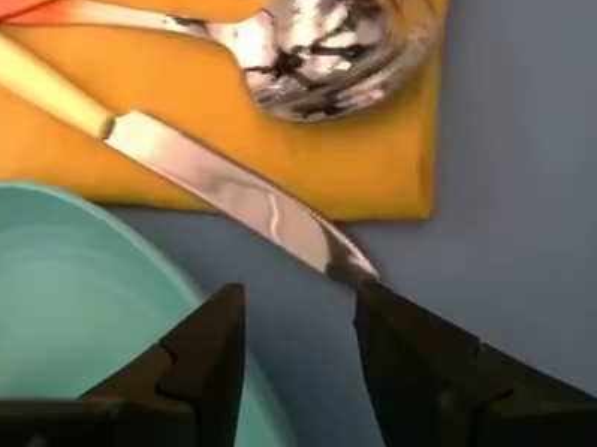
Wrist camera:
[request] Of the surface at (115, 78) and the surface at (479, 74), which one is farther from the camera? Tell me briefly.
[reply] Looks like the surface at (115, 78).
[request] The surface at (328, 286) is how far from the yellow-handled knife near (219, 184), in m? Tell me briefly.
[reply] roughly 0.044 m
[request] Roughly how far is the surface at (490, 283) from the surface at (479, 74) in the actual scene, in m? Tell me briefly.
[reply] Estimated: 0.052 m.
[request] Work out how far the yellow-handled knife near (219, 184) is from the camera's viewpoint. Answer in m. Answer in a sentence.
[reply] That's 0.145 m.
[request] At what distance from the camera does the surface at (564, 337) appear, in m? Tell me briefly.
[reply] Approximately 0.115 m.
